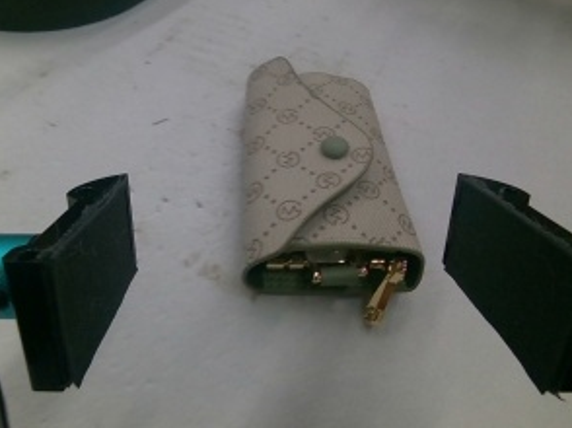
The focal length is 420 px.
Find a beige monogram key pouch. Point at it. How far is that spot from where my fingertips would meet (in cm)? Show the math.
Where the fingertips would meet: pixel (289, 222), depth ~ 11.4 cm
Beige monogram key pouch: pixel (331, 244), depth ~ 13.8 cm
Ahead = object depth - fingertip depth = 13.8 - 11.4 = 2.4 cm
Right of the fingertips ~ 1.6 cm
Down from the fingertips ~ 0.9 cm
Straight-line distance = sqrt(ahead**2 + right**2 + down**2) = sqrt(2.4**2 + 1.6**2 + 0.9**2) = 3.0 cm
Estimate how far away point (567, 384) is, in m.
0.07
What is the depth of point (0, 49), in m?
0.23
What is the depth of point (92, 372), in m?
0.13
